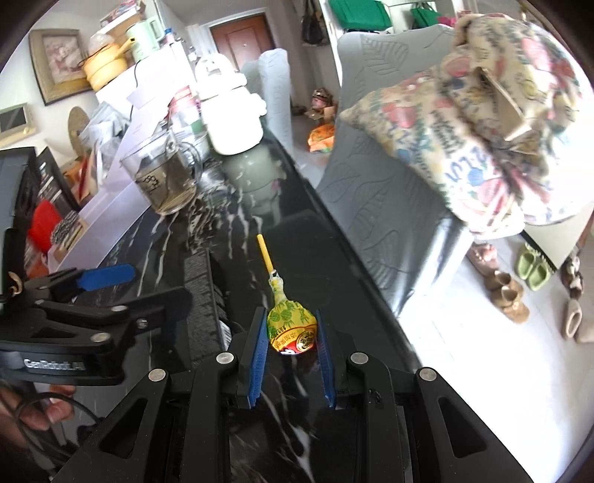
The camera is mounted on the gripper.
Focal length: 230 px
Question: how far apart the spot at (142, 308) and the spot at (444, 232)
(a) 0.057 m (b) 0.098 m (c) 0.297 m (d) 0.171 m
Answer: (c)

Question: Estimate the distance between the camera and the spot at (195, 88).
(a) 0.159 m (b) 0.291 m
Answer: (b)

Question: Is the spot at (401, 262) farther from the camera than the spot at (444, 232), or is it the other way around?
(a) the spot at (401, 262) (b) the spot at (444, 232)
Answer: (a)

Question: Give me the depth of the spot at (440, 202).
(a) 0.137 m (b) 0.229 m
Answer: (b)

Question: If you measured from the camera, would the spot at (174, 219) or the spot at (142, 308) be closer?
(a) the spot at (142, 308) (b) the spot at (174, 219)
Answer: (a)

Question: How far from the camera would you say the spot at (446, 194) is?
(a) 0.356 m (b) 0.179 m (c) 0.090 m (d) 0.709 m
Answer: (b)

Question: Estimate the true distance between the spot at (195, 88) and the spot at (446, 194).
(a) 0.403 m (b) 0.579 m
Answer: (a)

